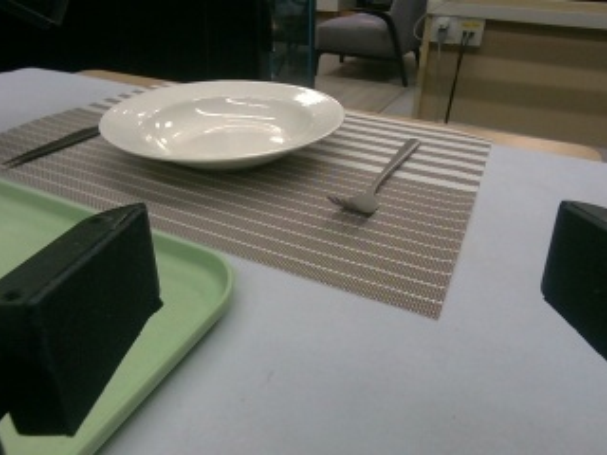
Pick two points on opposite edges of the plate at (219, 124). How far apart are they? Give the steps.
Actual size: about 20.0 cm
Edge pixels: (99, 125), (338, 125)
Size in the image = 338 - 99 = 239 px
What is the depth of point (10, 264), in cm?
23.7
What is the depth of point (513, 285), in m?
0.237
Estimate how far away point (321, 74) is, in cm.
357.0
